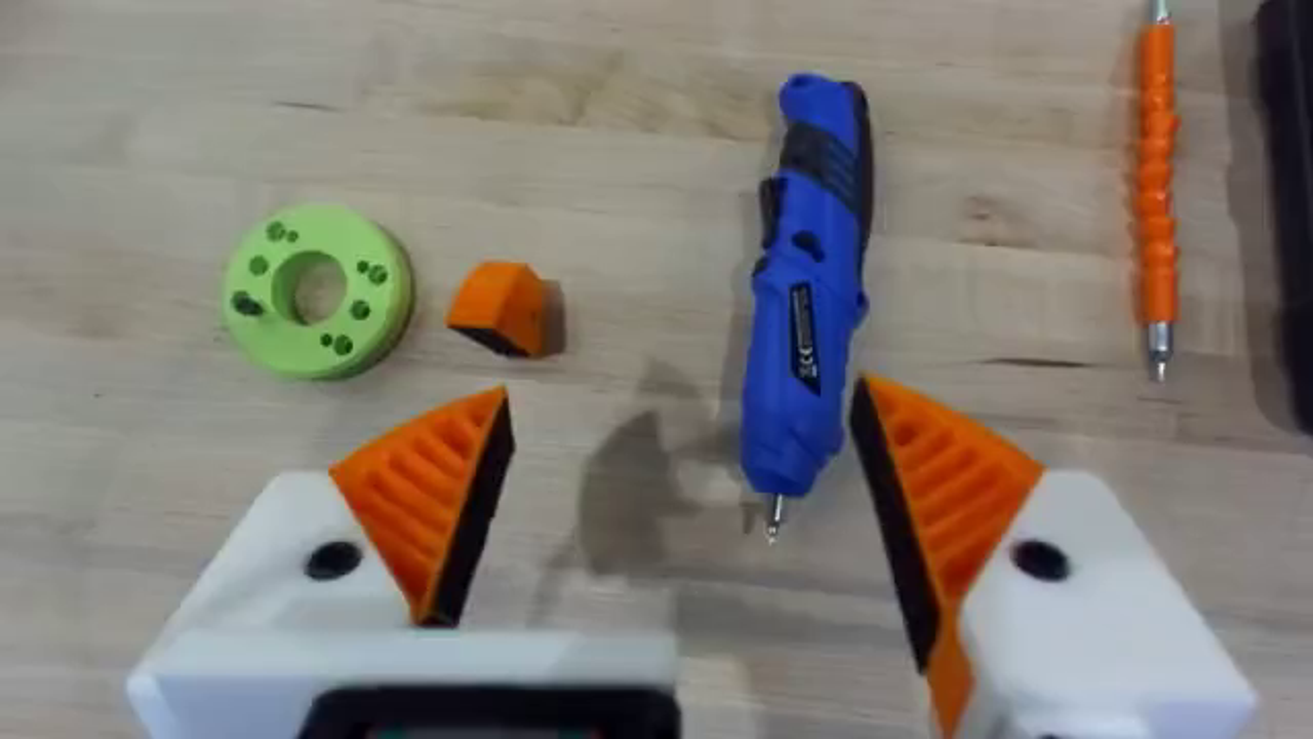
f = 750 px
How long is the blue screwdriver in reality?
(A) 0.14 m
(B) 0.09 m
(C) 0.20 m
C
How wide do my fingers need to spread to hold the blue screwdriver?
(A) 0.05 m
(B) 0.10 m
A
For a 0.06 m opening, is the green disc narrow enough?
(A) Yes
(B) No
B
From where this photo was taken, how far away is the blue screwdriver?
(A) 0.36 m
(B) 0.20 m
A
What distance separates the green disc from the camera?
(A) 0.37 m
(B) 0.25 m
A
